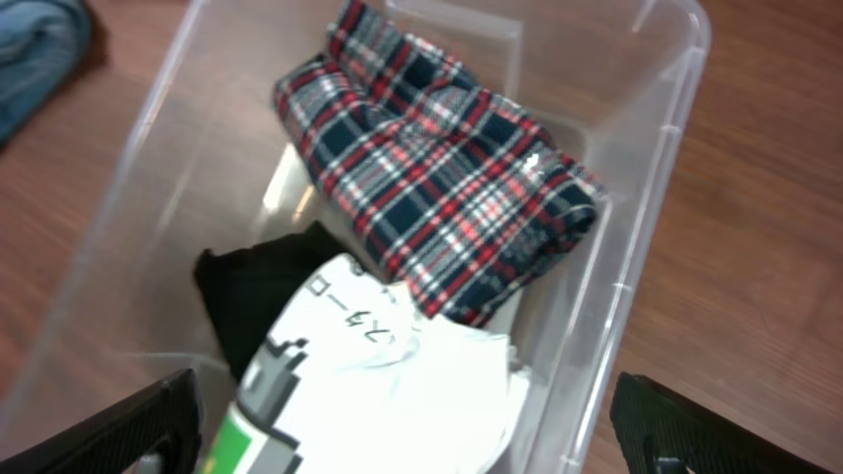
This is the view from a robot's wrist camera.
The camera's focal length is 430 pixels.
For the fingers to line up with the black garment at [250, 278], the hand should shift 11cm left.
In gripper coordinates, the offset from the fingertips to the container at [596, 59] is 11cm right, 6cm up and 22cm forward.
Along where the gripper points, the separation between its tips and the plaid garment at [445, 175] is 20cm.
Aiming the tool tip at the white garment at [405, 402] without moving forward requires 1cm left and 12cm down.
The gripper's remaining advance to be level with the white garment at [405, 402] is 11cm.
The approach depth from the fingertips to the black garment at [250, 278] is about 16cm.
With respect to the fingers, the plaid garment at [445, 175] is located on the right.
